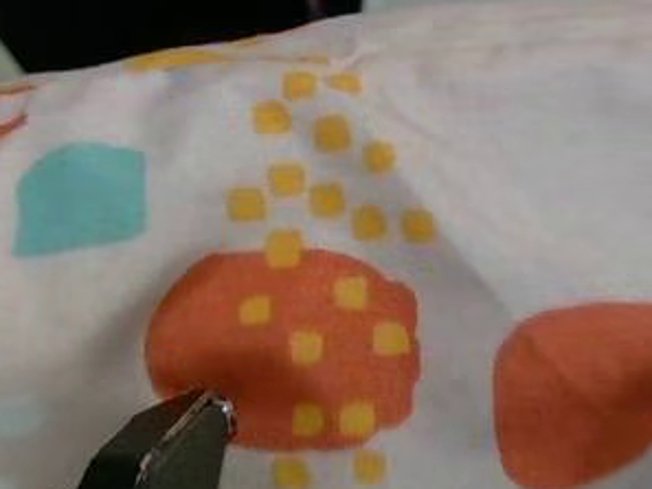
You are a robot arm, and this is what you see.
Operator: In this picture, how far from the camera is point (347, 268)?
Robot: 115 millimeters
Operator: In this picture, how far from the camera is point (606, 312)?
Robot: 109 millimeters
Operator: In this picture, how far from the camera is point (20, 384)?
Robot: 111 millimeters
Operator: In this picture, how far from the camera is point (446, 178)?
Robot: 116 millimeters
Operator: In this picture, how far from the camera is point (527, 134)?
Robot: 117 millimeters
Operator: In this picture, how far from the camera is point (266, 91)?
Robot: 122 millimeters
